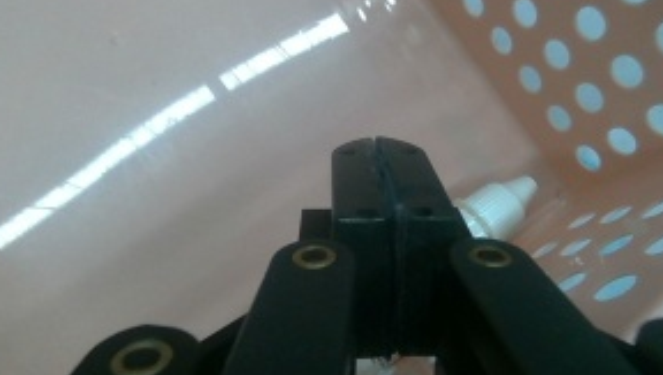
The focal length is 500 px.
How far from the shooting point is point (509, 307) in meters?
0.065

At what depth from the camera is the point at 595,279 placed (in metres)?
0.104

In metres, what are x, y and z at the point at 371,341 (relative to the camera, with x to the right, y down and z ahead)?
(0.007, 0.027, 0.086)

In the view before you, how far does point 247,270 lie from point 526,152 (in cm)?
10.1

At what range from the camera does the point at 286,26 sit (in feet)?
0.571

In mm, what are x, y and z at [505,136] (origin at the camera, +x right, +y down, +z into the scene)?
(60, -17, 172)

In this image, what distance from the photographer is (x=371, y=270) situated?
0.087m

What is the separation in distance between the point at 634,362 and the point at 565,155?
0.355ft

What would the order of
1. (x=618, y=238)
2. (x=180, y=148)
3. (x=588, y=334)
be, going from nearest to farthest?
(x=588, y=334) < (x=618, y=238) < (x=180, y=148)

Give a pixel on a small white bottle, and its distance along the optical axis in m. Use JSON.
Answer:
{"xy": [498, 196], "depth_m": 0.144}

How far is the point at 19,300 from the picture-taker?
0.150 m

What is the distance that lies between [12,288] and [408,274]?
0.128m

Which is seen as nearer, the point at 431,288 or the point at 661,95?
the point at 431,288

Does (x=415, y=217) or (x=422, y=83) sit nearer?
(x=415, y=217)

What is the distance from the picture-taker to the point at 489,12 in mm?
154

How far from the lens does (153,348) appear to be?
0.206 ft

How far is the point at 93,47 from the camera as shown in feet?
0.549

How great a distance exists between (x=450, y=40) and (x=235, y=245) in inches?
3.99
